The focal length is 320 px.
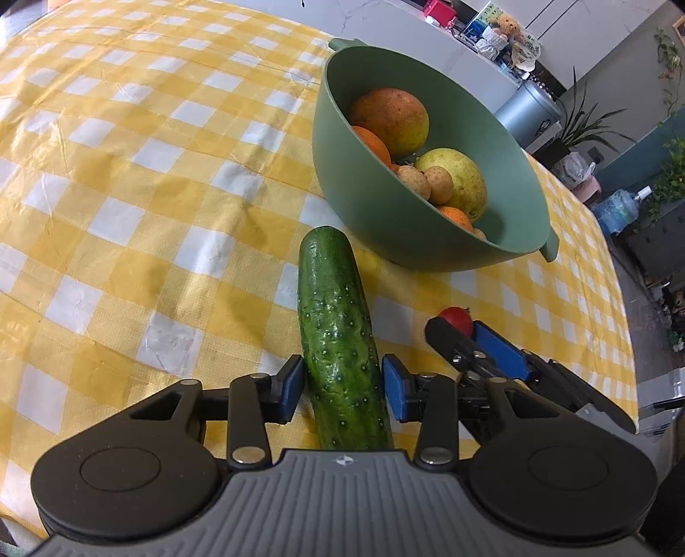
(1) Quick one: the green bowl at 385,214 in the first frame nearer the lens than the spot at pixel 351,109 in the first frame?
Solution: Yes.
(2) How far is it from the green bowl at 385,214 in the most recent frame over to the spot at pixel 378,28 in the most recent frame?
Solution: 153.9 cm.
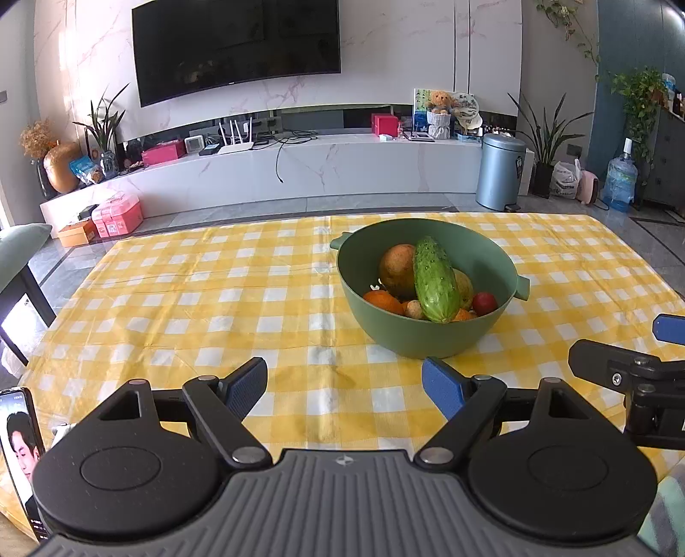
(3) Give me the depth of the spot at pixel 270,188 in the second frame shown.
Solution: 167.9 cm.
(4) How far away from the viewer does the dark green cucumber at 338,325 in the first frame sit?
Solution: 14.2 cm.
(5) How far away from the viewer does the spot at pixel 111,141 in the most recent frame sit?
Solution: 155.0 cm.
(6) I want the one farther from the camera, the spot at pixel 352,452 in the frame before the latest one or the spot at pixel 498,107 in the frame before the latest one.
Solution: The spot at pixel 498,107 in the frame before the latest one.
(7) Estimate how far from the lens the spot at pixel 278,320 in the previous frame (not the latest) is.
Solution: 17.3 cm.
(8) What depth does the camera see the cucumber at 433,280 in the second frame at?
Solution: 25.6 cm.
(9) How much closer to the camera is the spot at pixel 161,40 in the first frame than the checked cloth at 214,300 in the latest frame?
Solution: 19.1 cm.
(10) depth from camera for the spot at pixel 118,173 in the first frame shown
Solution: 15.9 cm.
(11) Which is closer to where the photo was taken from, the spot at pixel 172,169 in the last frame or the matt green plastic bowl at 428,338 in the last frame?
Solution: The matt green plastic bowl at 428,338 in the last frame.
